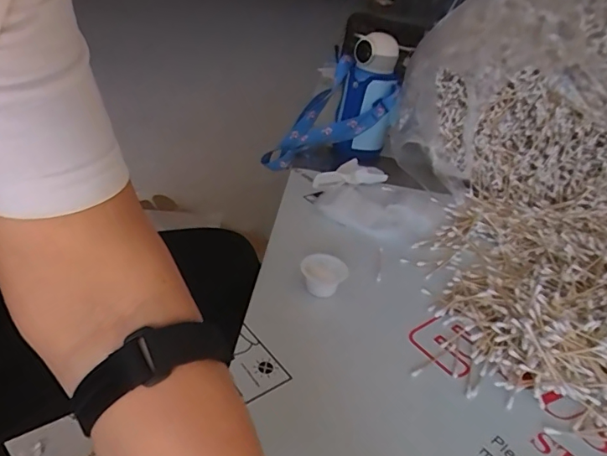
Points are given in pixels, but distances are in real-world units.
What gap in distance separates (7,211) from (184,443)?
0.441 ft

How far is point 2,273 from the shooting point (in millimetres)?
239

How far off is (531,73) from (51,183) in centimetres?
74.5

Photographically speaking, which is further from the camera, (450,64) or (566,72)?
(450,64)

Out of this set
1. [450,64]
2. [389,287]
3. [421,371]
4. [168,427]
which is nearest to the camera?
[168,427]

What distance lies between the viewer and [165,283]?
10.03 inches

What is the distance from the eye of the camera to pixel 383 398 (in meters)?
0.441

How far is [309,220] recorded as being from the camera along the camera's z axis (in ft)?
2.262

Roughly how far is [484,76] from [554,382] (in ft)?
1.675

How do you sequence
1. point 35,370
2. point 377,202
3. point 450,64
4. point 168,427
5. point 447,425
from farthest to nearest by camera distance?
1. point 450,64
2. point 377,202
3. point 447,425
4. point 35,370
5. point 168,427

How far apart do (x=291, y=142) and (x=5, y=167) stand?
753mm

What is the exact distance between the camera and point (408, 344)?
506 mm

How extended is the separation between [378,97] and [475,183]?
227 mm

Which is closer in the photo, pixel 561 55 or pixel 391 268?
pixel 391 268

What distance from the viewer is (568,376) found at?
0.476m

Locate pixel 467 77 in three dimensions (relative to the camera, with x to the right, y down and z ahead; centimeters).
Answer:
(26.6, -24.5, 77.7)

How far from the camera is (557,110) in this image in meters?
0.747

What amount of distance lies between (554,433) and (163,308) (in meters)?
0.378

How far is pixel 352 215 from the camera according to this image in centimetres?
68.6

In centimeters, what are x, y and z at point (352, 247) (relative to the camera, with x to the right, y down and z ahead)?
(6.6, 2.6, 64.1)

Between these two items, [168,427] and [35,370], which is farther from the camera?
[35,370]

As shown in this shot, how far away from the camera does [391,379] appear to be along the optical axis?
1.508 ft

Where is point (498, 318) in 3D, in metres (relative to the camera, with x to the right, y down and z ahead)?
(0.213, 0.099, 0.522)
